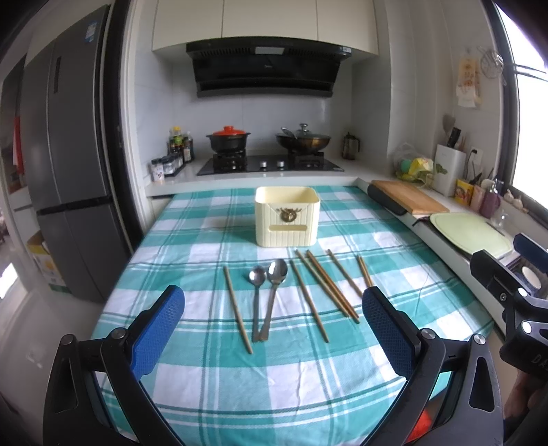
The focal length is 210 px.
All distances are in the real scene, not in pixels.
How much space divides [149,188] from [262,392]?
95.1 cm

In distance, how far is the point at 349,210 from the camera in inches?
29.98

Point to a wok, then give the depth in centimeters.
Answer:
[303, 140], 103.9 centimeters

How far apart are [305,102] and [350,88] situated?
38.2 cm

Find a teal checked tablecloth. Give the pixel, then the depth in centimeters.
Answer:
[204, 385], 23.4 centimeters

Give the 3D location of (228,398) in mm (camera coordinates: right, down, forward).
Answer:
(-64, 245, 219)

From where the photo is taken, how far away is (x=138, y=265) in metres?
0.471

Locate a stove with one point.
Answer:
[270,164]

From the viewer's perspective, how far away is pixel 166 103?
105.9 cm

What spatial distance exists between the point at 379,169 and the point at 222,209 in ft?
3.017

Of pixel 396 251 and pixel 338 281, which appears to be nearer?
pixel 338 281

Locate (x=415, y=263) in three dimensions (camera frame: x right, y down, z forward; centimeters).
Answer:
(38.6, 10.9, 48.0)

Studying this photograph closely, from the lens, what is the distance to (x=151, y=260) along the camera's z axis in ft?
1.614

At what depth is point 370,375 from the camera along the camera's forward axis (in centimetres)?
24.1

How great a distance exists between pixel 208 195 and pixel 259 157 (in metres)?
0.554

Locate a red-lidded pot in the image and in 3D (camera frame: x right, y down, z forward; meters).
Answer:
(228, 138), at (-0.240, -0.447, 1.042)

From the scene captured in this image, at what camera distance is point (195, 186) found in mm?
902

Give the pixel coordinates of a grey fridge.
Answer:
(70, 153)

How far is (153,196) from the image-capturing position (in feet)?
2.956

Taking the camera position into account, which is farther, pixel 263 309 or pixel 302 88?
pixel 302 88

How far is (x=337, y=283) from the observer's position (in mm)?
437

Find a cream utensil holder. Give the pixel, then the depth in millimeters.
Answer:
(286, 220), 520 millimeters

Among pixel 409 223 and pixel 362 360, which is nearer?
pixel 362 360
